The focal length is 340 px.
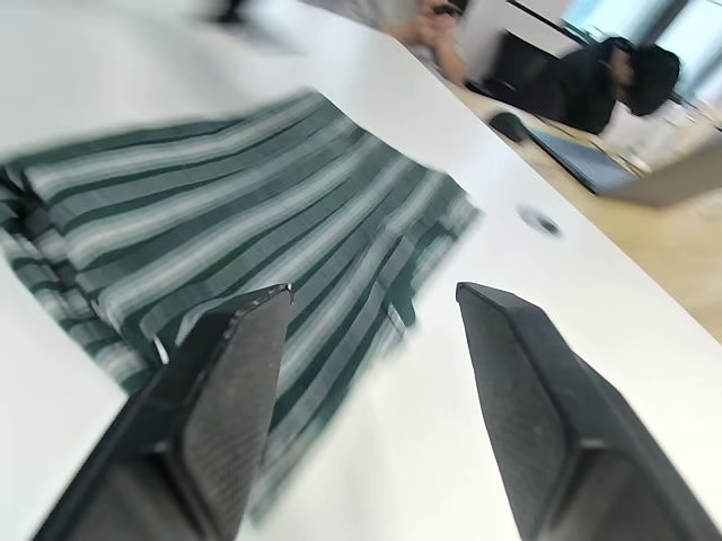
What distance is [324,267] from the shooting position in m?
0.233

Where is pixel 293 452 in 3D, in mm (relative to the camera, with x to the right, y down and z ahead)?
(-32, 74, 153)

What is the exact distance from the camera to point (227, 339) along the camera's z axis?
0.064 metres

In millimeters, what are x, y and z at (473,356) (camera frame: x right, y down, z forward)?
(29, 19, 92)

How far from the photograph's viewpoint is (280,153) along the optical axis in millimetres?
304

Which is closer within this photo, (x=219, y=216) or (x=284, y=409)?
(x=284, y=409)

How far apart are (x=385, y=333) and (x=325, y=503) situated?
0.097 metres

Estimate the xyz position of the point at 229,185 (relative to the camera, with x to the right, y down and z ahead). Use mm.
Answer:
(-100, -75, 255)

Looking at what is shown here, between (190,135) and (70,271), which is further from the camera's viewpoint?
(190,135)

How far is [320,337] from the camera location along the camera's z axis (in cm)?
19.5

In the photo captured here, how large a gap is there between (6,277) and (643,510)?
0.249 metres

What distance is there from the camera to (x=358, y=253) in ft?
0.833

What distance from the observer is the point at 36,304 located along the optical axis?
16.5cm

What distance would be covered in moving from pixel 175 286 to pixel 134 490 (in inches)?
6.14

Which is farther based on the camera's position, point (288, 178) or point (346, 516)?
point (288, 178)

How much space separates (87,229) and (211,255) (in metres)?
0.064

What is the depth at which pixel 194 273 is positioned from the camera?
19.6 centimetres

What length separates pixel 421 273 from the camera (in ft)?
0.865

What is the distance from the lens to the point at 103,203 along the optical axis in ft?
0.662

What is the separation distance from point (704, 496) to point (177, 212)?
15.34 inches

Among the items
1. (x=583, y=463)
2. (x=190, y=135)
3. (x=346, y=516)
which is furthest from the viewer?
(x=190, y=135)

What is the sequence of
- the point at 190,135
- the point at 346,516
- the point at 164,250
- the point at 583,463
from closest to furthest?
1. the point at 583,463
2. the point at 346,516
3. the point at 164,250
4. the point at 190,135

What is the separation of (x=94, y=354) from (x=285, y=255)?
11.4cm
